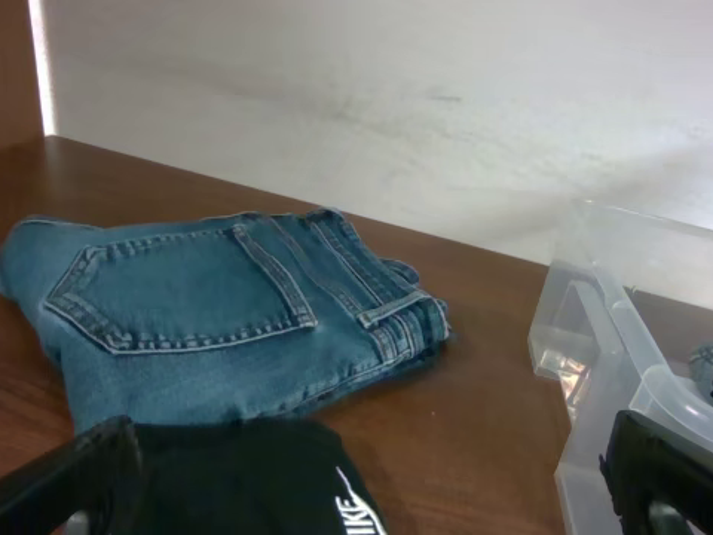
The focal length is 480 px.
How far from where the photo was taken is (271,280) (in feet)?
1.18

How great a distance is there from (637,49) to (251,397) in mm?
510

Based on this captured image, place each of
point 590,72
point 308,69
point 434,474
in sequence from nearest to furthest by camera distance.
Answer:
point 434,474
point 590,72
point 308,69

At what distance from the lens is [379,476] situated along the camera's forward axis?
0.973 ft

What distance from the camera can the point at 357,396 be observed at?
354mm

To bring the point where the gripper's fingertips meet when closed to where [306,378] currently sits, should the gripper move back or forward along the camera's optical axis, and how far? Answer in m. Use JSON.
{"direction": "forward", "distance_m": 0.207}

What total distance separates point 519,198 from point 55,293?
1.594 feet

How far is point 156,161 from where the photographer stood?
67.9cm

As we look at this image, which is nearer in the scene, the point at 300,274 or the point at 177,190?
the point at 300,274

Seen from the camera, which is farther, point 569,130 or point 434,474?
point 569,130

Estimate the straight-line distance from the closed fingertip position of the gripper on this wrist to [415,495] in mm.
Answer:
222

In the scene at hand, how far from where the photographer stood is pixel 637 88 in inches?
19.79

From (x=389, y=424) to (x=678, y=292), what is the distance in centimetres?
28.9

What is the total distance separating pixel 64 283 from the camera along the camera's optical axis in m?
0.31

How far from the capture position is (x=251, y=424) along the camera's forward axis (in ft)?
0.91

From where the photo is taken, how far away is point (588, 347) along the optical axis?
327 mm

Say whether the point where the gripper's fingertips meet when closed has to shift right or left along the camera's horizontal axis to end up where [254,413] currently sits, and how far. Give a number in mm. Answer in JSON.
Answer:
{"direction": "left", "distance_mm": 62}

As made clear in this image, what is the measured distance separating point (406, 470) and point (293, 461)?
82mm

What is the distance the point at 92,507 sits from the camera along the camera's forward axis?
0.08 metres

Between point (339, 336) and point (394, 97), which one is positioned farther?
point (394, 97)

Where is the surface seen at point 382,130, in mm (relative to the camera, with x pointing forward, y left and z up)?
(588, -32, 167)

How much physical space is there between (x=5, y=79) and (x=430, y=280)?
22.80 inches

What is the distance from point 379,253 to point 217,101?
0.945ft

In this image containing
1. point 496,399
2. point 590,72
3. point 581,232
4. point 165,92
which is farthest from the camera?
point 165,92

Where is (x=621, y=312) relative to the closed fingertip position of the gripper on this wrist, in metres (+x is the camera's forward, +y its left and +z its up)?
(0.160, -0.141, 0.009)

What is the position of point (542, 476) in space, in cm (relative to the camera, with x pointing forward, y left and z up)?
(31.7, -12.6, -14.1)

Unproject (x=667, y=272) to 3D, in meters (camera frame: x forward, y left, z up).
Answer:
(0.406, -0.272, -0.005)
